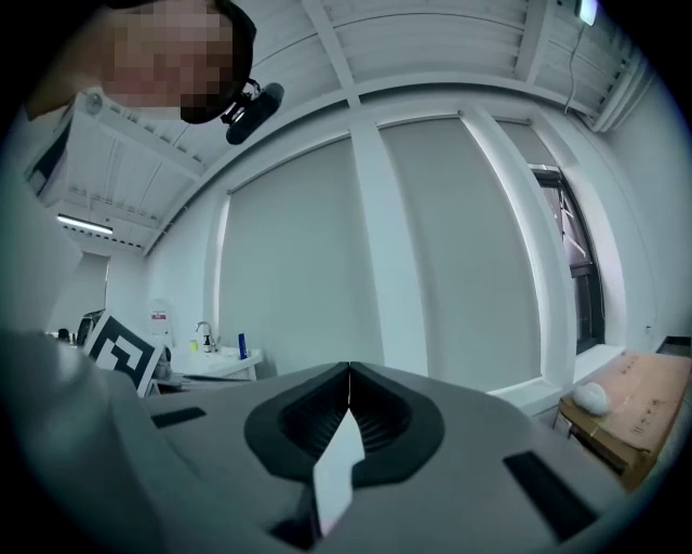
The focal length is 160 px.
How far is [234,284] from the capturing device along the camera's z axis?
4.437ft

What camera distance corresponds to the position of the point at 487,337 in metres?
0.73

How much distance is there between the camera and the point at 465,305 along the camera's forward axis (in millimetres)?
796

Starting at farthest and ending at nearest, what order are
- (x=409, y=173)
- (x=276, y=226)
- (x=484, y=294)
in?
(x=276, y=226), (x=409, y=173), (x=484, y=294)

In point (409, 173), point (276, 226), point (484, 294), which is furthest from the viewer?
point (276, 226)

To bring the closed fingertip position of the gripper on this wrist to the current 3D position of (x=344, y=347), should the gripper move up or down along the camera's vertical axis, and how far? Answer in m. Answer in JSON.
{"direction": "down", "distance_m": 0.359}

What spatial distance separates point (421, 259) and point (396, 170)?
684 millimetres

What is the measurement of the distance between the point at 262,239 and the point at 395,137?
141.5 cm

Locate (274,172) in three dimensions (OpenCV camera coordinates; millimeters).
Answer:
(-746, -1116, 1409)

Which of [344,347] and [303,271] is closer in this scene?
[344,347]

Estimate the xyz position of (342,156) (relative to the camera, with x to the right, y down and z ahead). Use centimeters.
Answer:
(-4.0, -105.4, 117.7)

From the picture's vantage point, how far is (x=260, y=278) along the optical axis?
1251mm

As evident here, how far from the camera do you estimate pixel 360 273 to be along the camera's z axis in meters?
1.00

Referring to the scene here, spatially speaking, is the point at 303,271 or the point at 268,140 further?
the point at 268,140

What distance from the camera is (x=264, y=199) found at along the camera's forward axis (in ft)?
4.53

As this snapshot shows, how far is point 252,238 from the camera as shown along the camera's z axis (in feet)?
4.43

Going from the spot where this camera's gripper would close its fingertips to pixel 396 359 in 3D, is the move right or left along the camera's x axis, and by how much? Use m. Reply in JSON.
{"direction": "right", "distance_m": 0.245}

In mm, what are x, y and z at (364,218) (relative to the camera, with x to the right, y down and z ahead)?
(120, -424, 1046)

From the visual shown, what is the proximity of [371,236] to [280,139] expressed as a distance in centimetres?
142.5

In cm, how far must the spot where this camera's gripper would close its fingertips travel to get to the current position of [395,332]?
70.9

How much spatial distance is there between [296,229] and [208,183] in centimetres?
180.4

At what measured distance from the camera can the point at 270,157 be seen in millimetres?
1322

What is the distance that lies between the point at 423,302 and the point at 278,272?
103.0cm

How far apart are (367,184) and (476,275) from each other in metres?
0.84

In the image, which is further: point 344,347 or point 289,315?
point 289,315

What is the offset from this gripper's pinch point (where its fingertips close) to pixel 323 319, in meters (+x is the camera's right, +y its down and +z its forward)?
(-0.142, 0.195, 0.927)

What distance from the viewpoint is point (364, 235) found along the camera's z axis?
1029mm
